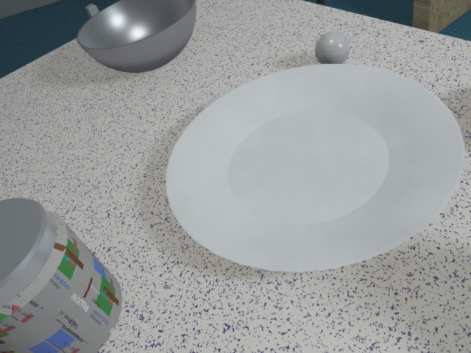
Prompt: When you look at this photo, can you tell me which of the two, point x=1, y=219 or the ball near x=332, y=48, is positioned farther away from the camera that took it? Return JSON.
Response: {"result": "ball near x=332, y=48"}

Prompt: When you look at this photo, can you tell me which of the two, the plate near x=315, y=168 or point x=211, y=92, is positioned farther away from the camera that took it? Return JSON.
Response: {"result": "point x=211, y=92"}

Prompt: When you look at this photo, can you tell me which of the two, point x=213, y=145 or the bowl near x=137, y=26, is positioned farther away from the camera that took it? Return JSON.
Response: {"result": "bowl near x=137, y=26"}

Prompt: When you look at this photo, can you tell me which of the two, point x=103, y=84 or point x=104, y=311, is positioned farther away from the camera that took it? Return JSON.
Response: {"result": "point x=103, y=84"}

Prompt: When you look at this photo, can you tell me which of the two, point x=140, y=9 or point x=197, y=151, is positioned farther away from the camera that took it? Return JSON.
Response: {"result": "point x=140, y=9"}

Prompt: Could you work out the distance between the bowl near x=137, y=26 and the plate near x=315, y=168, in cm? Return JSON.
Response: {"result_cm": 42.5}

Prompt: How far apart are the ball near x=332, y=48 and point x=197, y=151 in real space, point to point, in cm? Return JSON.
Response: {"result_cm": 19.0}

